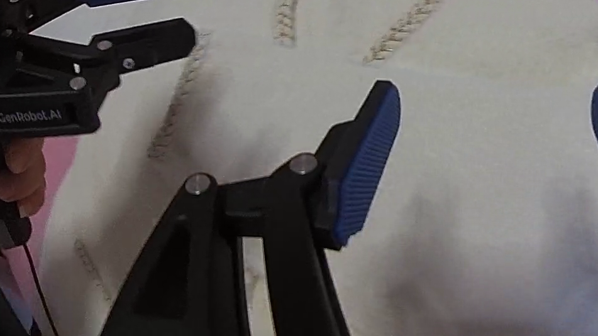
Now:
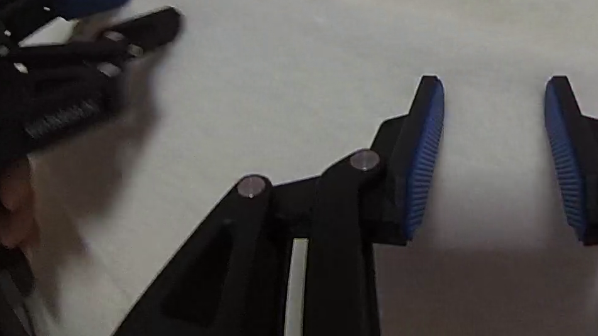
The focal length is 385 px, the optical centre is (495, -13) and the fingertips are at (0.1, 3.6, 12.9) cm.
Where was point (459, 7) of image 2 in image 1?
[467, 71]
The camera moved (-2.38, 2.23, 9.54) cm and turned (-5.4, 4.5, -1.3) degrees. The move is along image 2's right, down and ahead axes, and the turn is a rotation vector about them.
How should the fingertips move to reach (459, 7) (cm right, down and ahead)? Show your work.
Same point in image 1: (467, 71)
Lens distortion: too large to triangulate
Depth by eye ≈ 14.0 cm
Right of the camera = (x - centre x) × depth / focal length = (459 - 495) × 14.0 / 385 = -1.3 cm
Down from the camera = (y - centre y) × depth / focal length = (7 - (-13)) × 14.0 / 385 = 0.7 cm
From the fingertips = (right, down, depth) - fingertips = (-1.3, 0.7, 14.0) - (0.1, 3.6, 12.9) = (-1.4, -2.9, 1.1) cm
Between the fingers? no
